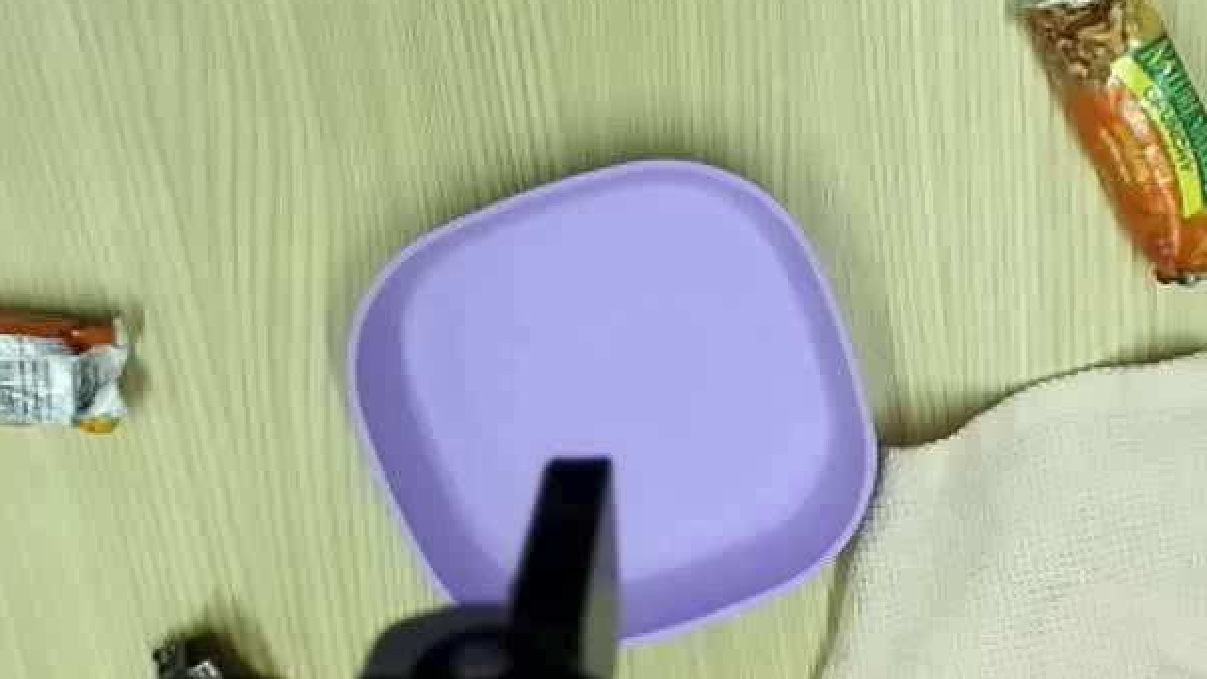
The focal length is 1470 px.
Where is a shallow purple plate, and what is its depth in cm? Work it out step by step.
Position in the image: (603, 321)
Edge pixels: (388, 493), (840, 320)
Apparent size = √((840 − 388)² + (493 − 320)²) = 484 px
Physical size ≈ 18.5 cm
Depth = focal length × physical size / apparent size = 1470 × 18.5 / 484 = 56.2 cm
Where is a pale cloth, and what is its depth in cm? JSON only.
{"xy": [1131, 653], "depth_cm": 62.4}
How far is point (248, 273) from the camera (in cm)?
55.6
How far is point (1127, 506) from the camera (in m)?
0.60
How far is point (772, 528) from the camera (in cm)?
60.0
